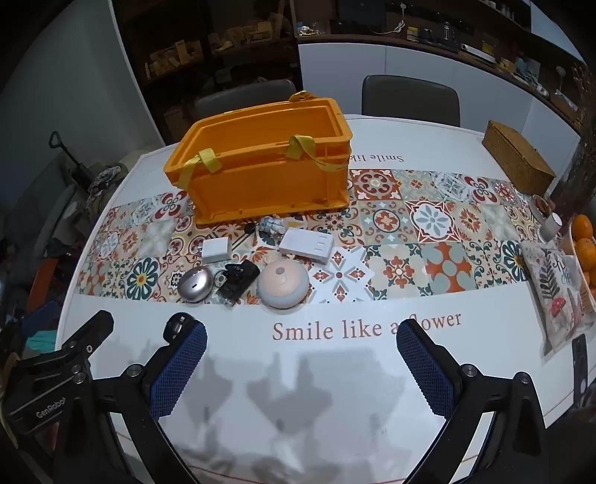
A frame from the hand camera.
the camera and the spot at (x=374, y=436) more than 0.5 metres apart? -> no
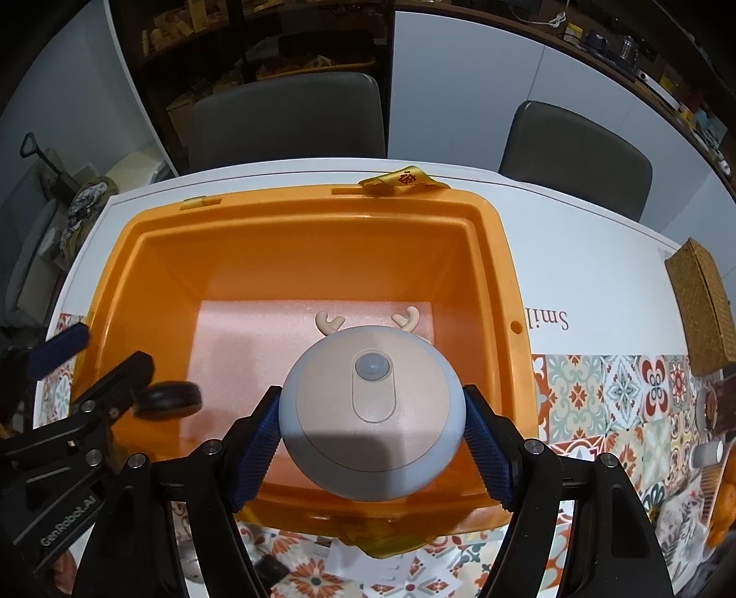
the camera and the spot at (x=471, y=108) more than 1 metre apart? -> no
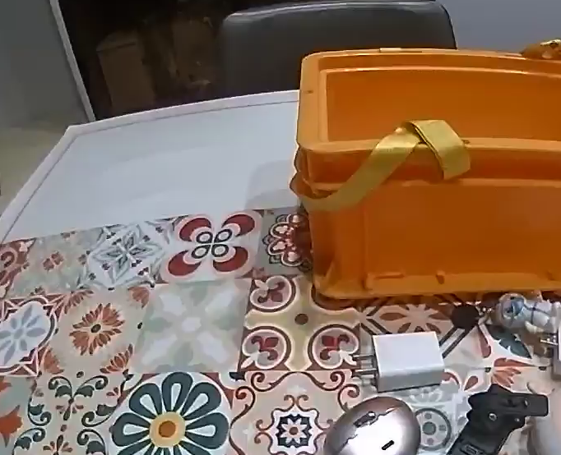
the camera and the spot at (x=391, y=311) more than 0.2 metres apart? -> yes
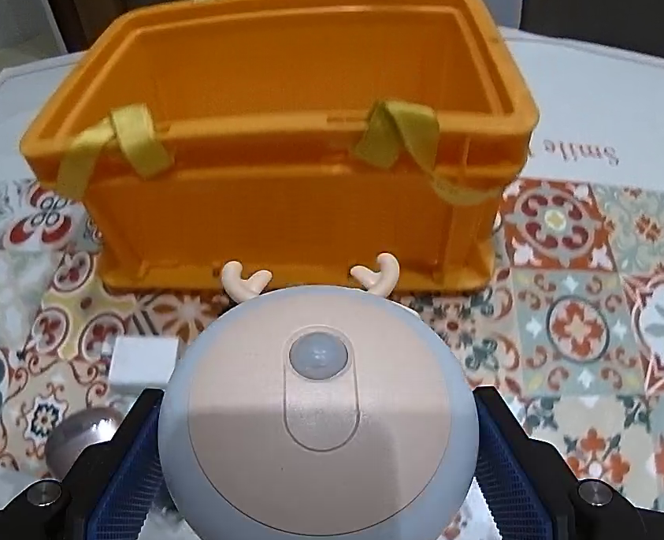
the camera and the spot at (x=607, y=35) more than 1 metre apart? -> no
